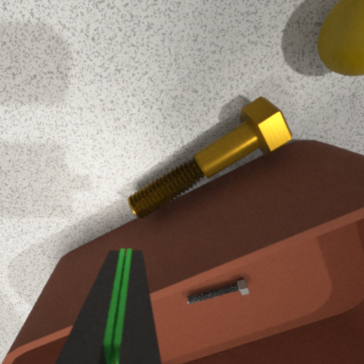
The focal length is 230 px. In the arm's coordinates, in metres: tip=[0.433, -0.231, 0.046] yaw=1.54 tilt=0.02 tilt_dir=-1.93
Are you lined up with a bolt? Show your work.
Bolt: pixel (217, 155)
Going straight down, the gripper lands at: (139, 183)
Gap right in the picture ~ 0.051 m
Gap up in the picture ~ 0.030 m
Picture right, in the arm's axes = (cos(yaw), sin(yaw)) = (cos(1.54), sin(1.54)) = (0.031, 1.000)
Picture up, in the arm's axes = (-sin(yaw), cos(yaw)) = (-1.000, 0.031)
Move = gap right * picture right + gap up * picture up = 0.051 * (0.031, 1.000) + 0.030 * (-1.000, 0.031) = (-0.028, 0.052) m
Goal = tip + move = (0.433, -0.231) + (-0.028, 0.052) = (0.405, -0.179) m
Length of the move = sqrt((-0.028)**2 + 0.052**2) = 0.059 m
Lined up (within 0.02 m)? 0.059 >= 0.02, so no
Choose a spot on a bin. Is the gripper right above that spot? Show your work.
Bin: pixel (300, 300)
Going straight down, the gripper lands at: (139, 183)
Gap right in the picture ~ 0.152 m
Gap up in the picture ~ -0.119 m
Picture right, in the arm's axes = (cos(yaw), sin(yaw)) = (cos(1.54), sin(1.54)) = (0.031, 1.000)
Picture up, in the arm's axes = (-sin(yaw), cos(yaw)) = (-1.000, 0.031)
Move = gap right * picture right + gap up * picture up = 0.152 * (0.031, 1.000) + (-0.119) * (-1.000, 0.031) = (0.124, 0.148) m
Goal = tip + move = (0.433, -0.231) + (0.124, 0.148) = (0.557, -0.083) m
Length of the move = sqrt(0.124**2 + 0.148**2) = 0.193 m
Lined up (within 0.02 m)? 0.193 >= 0.02, so no
